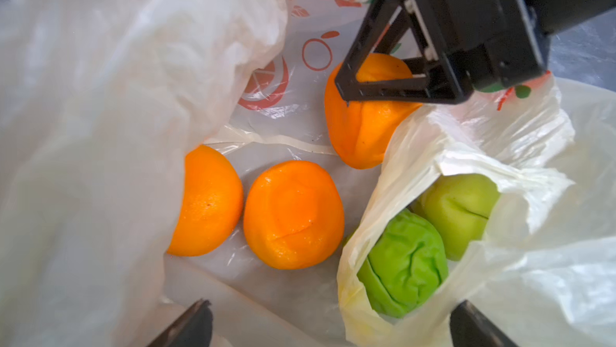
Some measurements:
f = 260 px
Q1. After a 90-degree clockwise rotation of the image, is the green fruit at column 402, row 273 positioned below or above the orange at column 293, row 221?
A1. Below

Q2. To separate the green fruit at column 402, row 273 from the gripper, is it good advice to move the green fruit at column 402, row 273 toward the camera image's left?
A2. No

